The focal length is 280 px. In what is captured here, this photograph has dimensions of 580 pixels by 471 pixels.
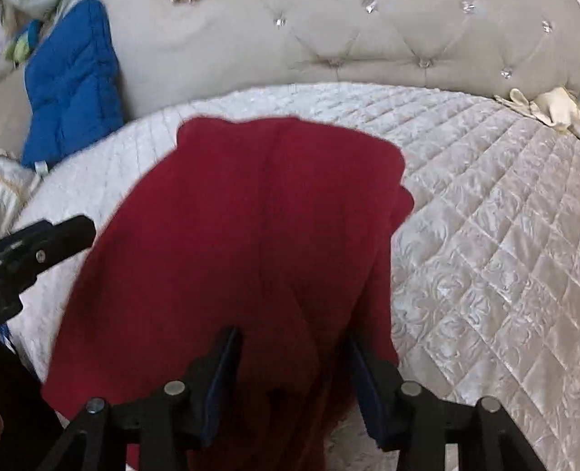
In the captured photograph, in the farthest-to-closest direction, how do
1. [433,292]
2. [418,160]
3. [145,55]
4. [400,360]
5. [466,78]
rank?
1. [145,55]
2. [466,78]
3. [418,160]
4. [433,292]
5. [400,360]

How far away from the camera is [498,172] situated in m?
0.21

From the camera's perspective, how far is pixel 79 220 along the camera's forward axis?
0.12m

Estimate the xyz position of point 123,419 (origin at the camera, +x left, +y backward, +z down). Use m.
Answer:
(0.051, -0.059, 0.054)

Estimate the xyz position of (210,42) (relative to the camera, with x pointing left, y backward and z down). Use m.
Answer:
(0.156, -0.445, -0.394)

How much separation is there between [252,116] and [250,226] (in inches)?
11.44

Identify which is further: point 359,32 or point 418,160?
point 359,32

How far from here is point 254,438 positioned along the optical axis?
3.44 inches

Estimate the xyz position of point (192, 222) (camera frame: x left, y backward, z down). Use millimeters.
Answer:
(57, -157, -9)

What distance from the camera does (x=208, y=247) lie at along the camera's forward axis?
5.74 inches

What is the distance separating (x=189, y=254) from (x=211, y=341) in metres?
0.05

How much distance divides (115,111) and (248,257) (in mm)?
661

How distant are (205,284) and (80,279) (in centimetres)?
10.1

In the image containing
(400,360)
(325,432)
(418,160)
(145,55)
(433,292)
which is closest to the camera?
(325,432)

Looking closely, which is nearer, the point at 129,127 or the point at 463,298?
the point at 463,298

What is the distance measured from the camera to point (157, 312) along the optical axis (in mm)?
129

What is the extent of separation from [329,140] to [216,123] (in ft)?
0.33

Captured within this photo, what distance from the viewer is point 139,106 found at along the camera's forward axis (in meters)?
0.61

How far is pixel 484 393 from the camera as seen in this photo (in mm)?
107

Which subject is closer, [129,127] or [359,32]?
[359,32]

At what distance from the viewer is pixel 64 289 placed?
0.23 metres

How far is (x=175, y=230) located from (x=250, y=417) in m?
0.11

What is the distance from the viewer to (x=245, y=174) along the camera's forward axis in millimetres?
170
